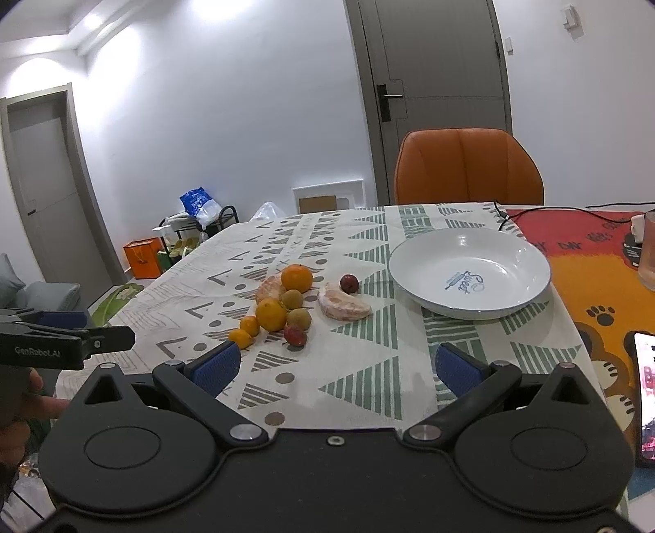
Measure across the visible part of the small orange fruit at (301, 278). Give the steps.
Physical size ≈ 4.4 cm
Edges: (281, 275), (313, 280)
Size in the image = sqrt((313 - 281)^2 + (280 - 275)^2) = 32 px
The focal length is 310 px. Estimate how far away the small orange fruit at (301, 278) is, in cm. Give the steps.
Depth = focal length * physical size / size in the image = 310 * 4.4 / 32 = 42.6 cm
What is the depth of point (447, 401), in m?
0.224
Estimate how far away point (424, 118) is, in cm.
156.3
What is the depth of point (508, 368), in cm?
8.1
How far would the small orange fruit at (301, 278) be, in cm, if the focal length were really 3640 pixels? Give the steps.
Depth = focal length * physical size / size in the image = 3640 * 4.4 / 32 = 500.5 cm
